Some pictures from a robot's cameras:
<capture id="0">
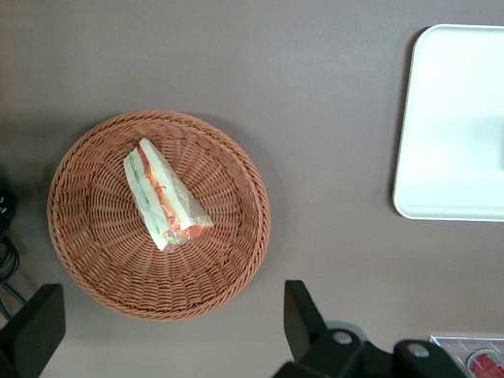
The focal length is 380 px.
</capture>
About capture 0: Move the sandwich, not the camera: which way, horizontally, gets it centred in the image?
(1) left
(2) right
2
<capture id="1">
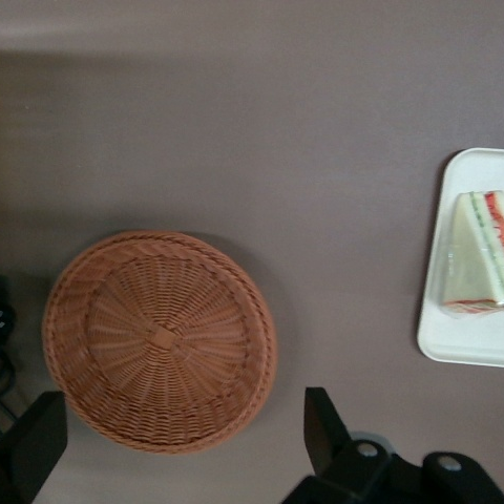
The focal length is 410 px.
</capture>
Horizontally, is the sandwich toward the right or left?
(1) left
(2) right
2
